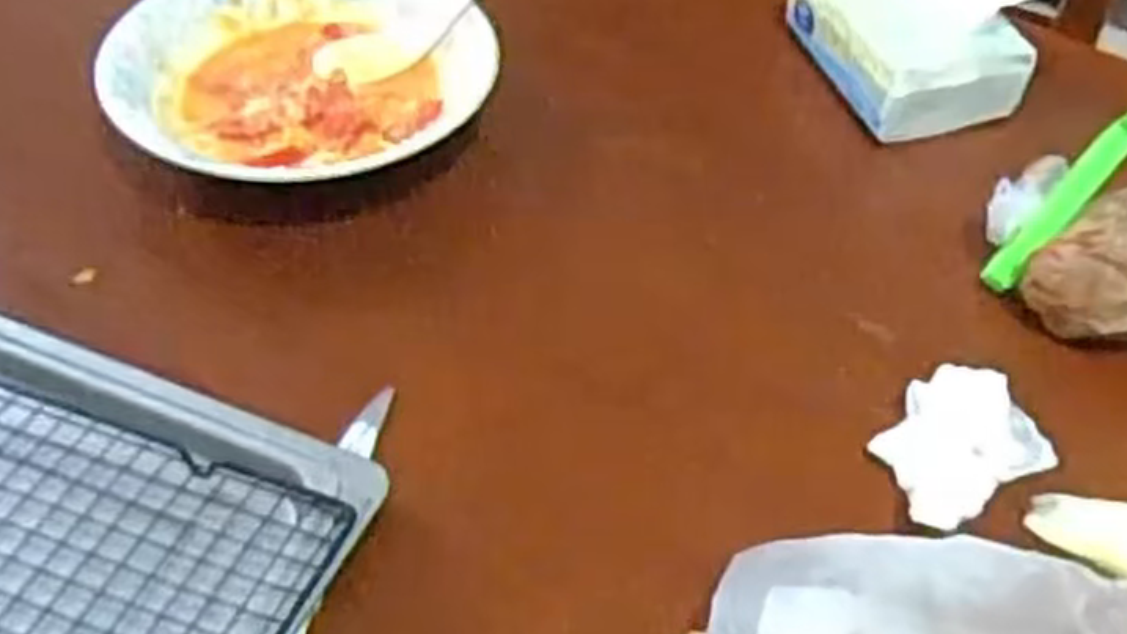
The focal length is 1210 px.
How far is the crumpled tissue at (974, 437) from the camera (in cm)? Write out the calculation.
Opposite edges: (908, 518), (1042, 432)
Physical span ≈ 7.0 cm
Apparent span = √((1042 - 908)² + (518 - 432)²) = 159 px
Depth = focal length · physical span / apparent span = 1210 · 7.0 / 159 = 53.3 cm
